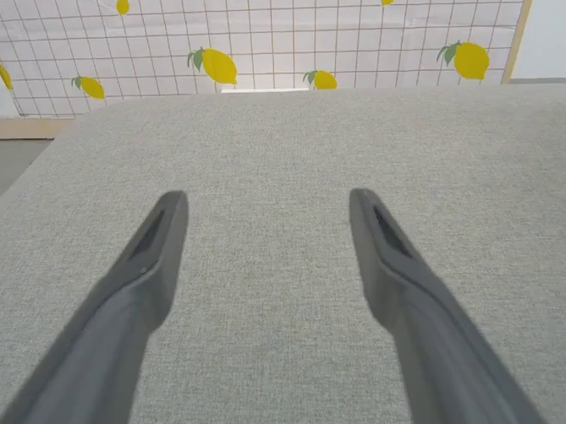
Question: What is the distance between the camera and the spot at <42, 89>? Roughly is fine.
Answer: Close to 39 inches.

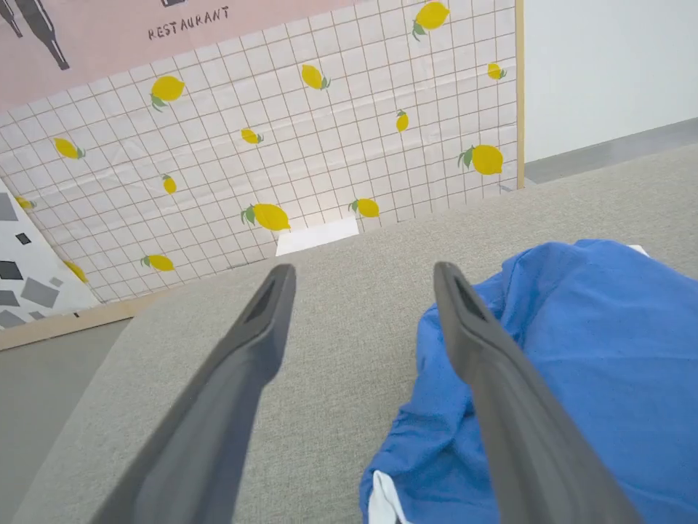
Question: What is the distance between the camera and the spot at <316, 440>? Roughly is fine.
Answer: Close to 9 inches.

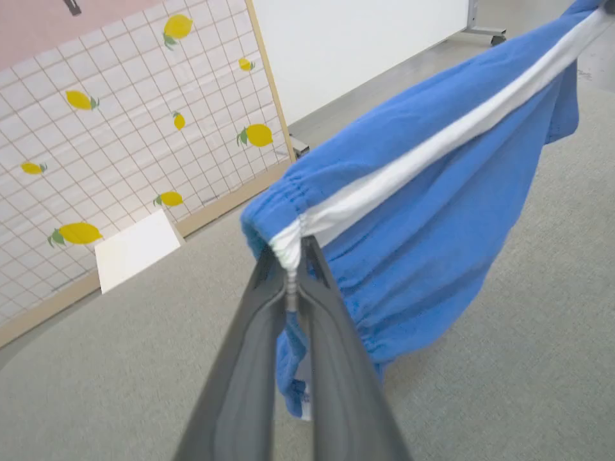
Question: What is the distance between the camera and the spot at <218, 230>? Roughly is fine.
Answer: Close to 19 inches.

